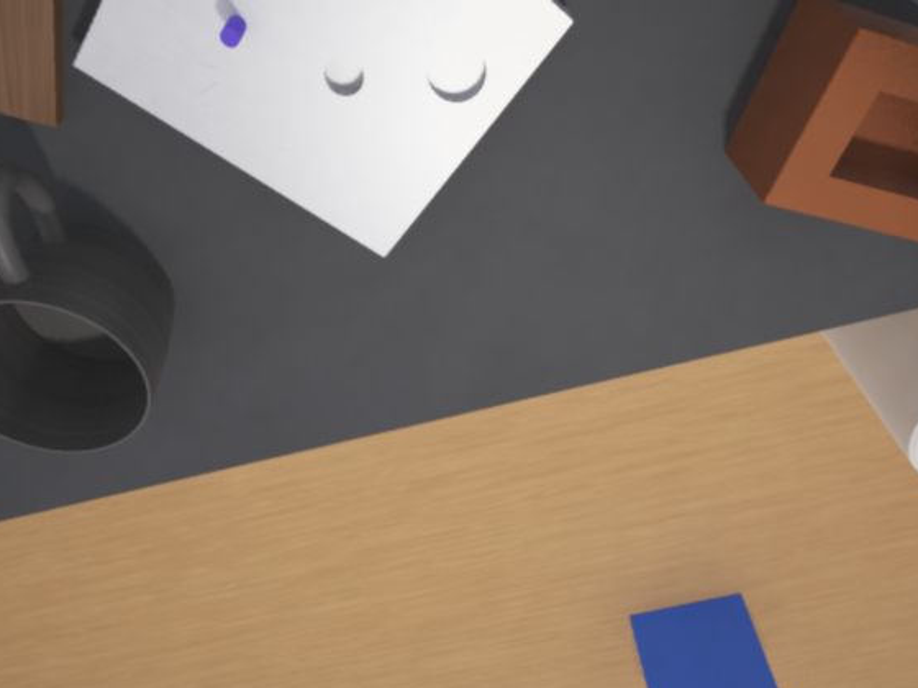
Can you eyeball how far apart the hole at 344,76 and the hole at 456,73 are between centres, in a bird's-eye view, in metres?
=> approx. 0.042 metres
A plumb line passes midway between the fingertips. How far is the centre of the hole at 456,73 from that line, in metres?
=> approx. 0.033 metres
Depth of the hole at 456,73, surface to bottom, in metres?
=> approx. 0.007 metres
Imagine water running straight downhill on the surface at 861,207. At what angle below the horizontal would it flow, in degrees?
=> approx. 0 deg
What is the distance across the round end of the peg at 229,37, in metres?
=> approx. 0.007 metres
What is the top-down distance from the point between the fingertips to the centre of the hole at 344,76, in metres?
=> approx. 0.030 metres
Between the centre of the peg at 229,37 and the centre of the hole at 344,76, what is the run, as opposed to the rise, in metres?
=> approx. 0.040 metres
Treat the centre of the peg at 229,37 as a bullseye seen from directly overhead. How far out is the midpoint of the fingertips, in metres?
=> approx. 0.068 metres
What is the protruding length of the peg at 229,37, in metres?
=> approx. 0.015 metres
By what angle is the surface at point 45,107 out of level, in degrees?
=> approx. 0 deg
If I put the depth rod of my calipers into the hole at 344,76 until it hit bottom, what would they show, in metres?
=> approx. 0.007 metres
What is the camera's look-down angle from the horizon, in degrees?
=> approx. 53 deg
